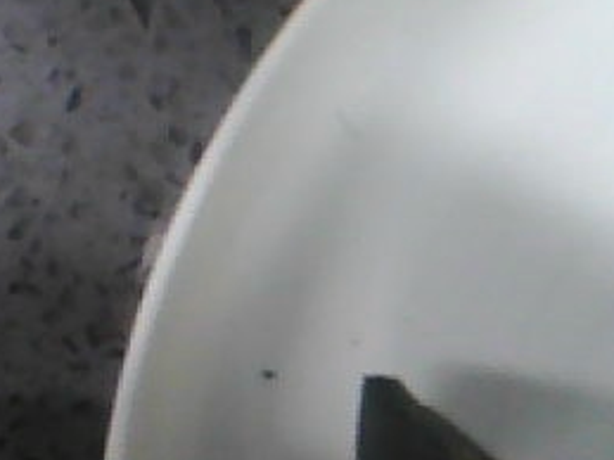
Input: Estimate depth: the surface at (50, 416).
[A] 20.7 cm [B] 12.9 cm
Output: [B] 12.9 cm
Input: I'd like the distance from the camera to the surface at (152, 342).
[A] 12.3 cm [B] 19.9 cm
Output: [A] 12.3 cm
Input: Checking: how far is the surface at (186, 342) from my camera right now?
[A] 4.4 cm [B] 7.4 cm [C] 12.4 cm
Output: [C] 12.4 cm
